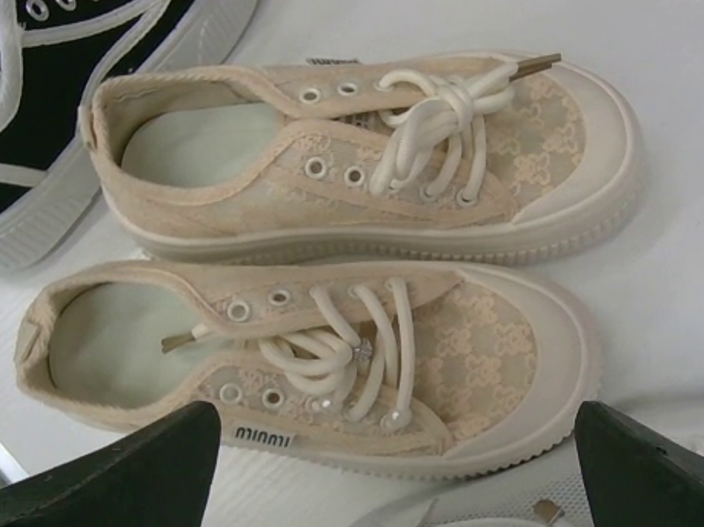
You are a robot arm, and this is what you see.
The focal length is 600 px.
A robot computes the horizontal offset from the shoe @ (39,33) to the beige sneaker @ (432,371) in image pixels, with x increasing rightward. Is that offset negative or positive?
positive
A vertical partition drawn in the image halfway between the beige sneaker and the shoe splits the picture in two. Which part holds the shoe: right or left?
left
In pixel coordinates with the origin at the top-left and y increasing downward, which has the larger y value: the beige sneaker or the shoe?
the beige sneaker
